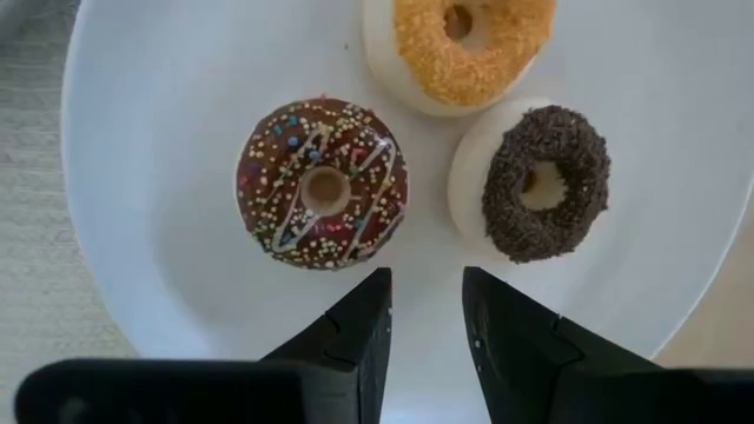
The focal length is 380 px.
In the camera's view, which way would the dark chocolate-crumb donut near (542, 181) need to slide to line up with the chocolate sprinkled donut near (324, 181): left or right?
Left.
Which side of the chocolate sprinkled donut near (324, 181) is the orange donut near (471, 41) on, left or right?
Right.
